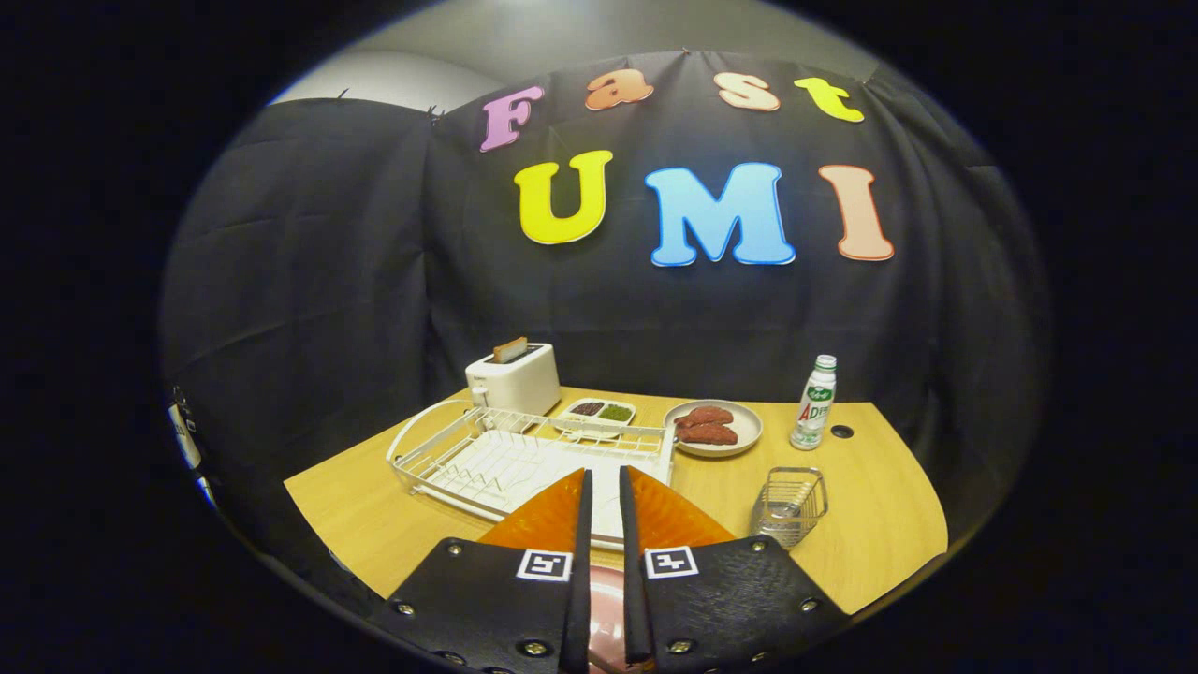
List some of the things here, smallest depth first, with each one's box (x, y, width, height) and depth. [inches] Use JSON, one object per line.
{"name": "metal wire basket", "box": [751, 467, 77, 82], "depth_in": 12.0}
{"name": "white plastic bottle", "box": [790, 355, 47, 95], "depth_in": 16.7}
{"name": "white dish rack", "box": [386, 399, 287, 151], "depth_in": 19.0}
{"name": "brown meat piece", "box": [677, 423, 61, 22], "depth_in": 21.1}
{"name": "round white plate", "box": [664, 400, 99, 57], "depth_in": 22.3}
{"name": "colourful wall letter", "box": [645, 163, 151, 103], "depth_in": 23.0}
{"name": "brown meat piece", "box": [675, 405, 58, 23], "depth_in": 23.9}
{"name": "white toaster", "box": [465, 343, 96, 73], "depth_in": 24.8}
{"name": "colourful wall letter", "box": [514, 150, 99, 94], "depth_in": 31.1}

